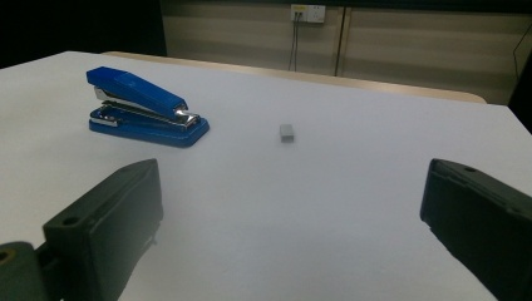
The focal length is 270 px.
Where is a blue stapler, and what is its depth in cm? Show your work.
Position in the image: (143, 114)
Edge pixels: (98, 98), (206, 120)
Apparent span = sqrt((206 - 98)^2 + (120 - 98)^2) = 110 px
True span ≈ 12.6 cm
Depth = focal length * true span / apparent span = 270 * 12.6 / 110 = 30.9 cm
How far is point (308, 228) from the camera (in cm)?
18.9
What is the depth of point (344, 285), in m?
0.155
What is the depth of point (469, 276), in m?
0.159
